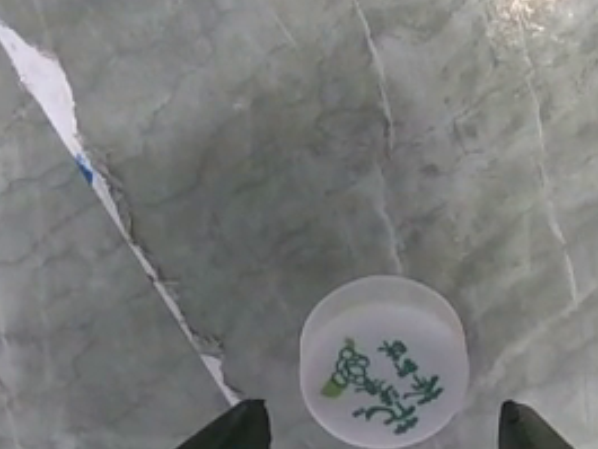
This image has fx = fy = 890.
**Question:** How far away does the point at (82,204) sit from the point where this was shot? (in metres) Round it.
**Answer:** 0.16 m.

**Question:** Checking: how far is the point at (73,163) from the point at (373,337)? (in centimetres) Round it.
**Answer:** 6 cm.

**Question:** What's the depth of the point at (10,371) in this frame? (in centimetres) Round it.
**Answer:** 17 cm.

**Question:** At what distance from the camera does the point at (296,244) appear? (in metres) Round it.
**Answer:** 0.16 m.

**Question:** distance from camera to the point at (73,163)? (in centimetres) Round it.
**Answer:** 15 cm.

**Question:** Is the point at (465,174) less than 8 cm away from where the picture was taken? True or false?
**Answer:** False.

